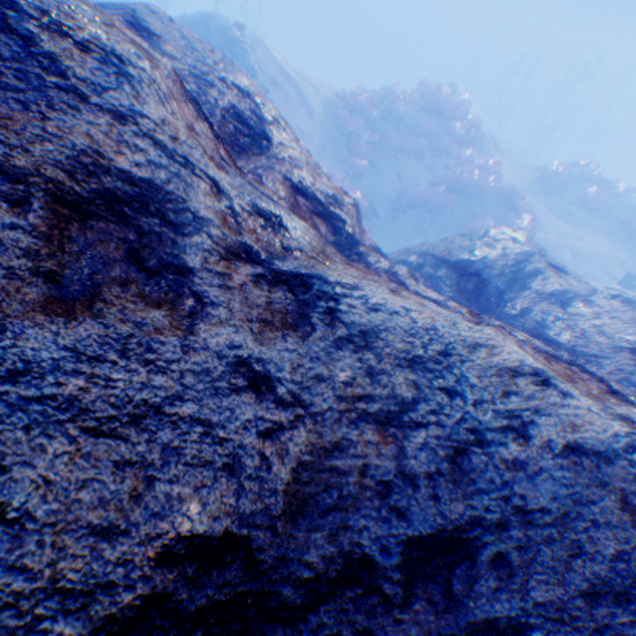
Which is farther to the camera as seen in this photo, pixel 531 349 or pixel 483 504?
pixel 531 349

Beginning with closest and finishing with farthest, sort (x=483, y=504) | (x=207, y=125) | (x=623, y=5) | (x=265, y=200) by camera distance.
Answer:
1. (x=483, y=504)
2. (x=265, y=200)
3. (x=207, y=125)
4. (x=623, y=5)

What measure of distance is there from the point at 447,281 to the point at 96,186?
658 centimetres

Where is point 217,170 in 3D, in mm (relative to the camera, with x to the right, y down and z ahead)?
(-602, -858, 2979)

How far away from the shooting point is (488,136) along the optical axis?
25.5 metres

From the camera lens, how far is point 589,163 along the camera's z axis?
85.5 ft

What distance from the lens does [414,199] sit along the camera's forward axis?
2092 centimetres

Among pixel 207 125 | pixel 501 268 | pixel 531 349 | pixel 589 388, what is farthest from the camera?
pixel 501 268

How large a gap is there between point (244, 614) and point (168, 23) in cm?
531

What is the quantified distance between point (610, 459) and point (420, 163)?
20.6m

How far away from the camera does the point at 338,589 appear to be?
7.43 ft

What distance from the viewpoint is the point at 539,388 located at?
10.5 ft

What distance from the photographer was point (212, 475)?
2.02 meters

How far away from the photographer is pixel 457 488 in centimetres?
265

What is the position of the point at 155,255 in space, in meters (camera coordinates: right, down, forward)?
(-0.76, -0.29, 2.33)

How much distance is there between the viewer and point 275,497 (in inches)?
86.6

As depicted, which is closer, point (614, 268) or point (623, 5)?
point (614, 268)

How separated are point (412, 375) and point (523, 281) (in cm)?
643

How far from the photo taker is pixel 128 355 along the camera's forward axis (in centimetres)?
199

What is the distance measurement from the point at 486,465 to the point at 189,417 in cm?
159

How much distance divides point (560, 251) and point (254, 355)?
70.6 ft

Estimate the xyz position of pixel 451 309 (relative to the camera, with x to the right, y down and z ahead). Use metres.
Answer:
(1.16, -0.07, 4.88)

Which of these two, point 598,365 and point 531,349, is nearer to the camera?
point 531,349
